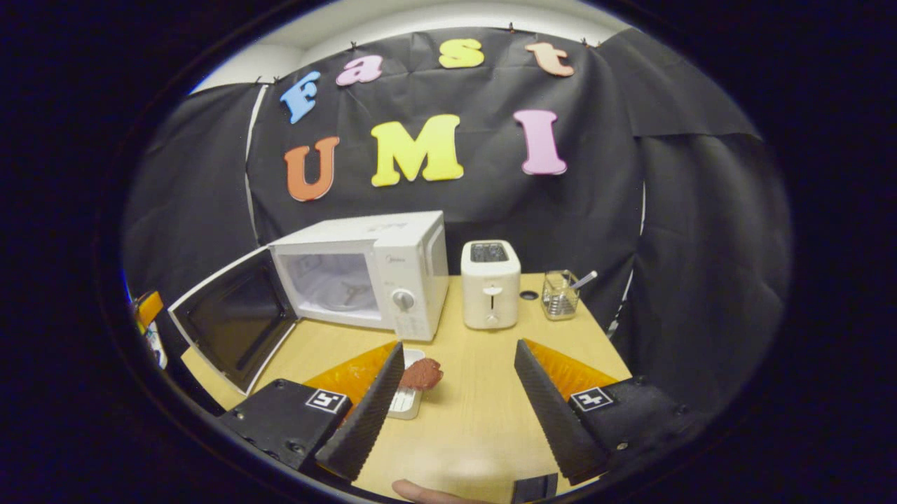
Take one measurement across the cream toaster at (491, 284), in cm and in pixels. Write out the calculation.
True size ≈ 11.7 cm
Edges: (462, 284), (519, 284)
Size in the image = 519 − 462 = 57 px
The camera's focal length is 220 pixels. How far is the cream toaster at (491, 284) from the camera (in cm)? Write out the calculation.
Depth = focal length × true size ÷ size in the image = 220 × 11.7 ÷ 57 = 45.2 cm
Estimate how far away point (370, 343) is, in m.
0.436
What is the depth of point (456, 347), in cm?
42.8
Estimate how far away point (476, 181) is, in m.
0.763
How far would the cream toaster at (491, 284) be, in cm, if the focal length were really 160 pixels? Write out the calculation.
Depth = focal length × true size ÷ size in the image = 160 × 11.7 ÷ 57 = 32.8 cm
